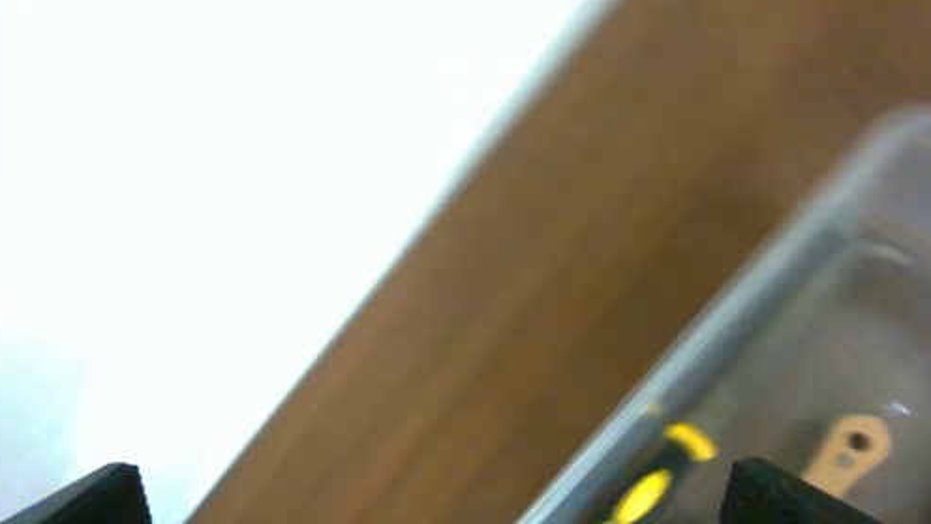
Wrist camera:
- In this image, how far are the gripper's fingertips from the wooden handle at (856,446)? Use a full sentence.
- Measured from the fingertips, the wooden handle at (856,446) is 33.8 cm away.
- Does reaching the container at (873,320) mean moving the hand left or right? Use a full sentence.
- To line up with the container, the gripper must shift right.
- Would moving the gripper 10 cm in its pointing direction leave it still before the container?
- Yes.
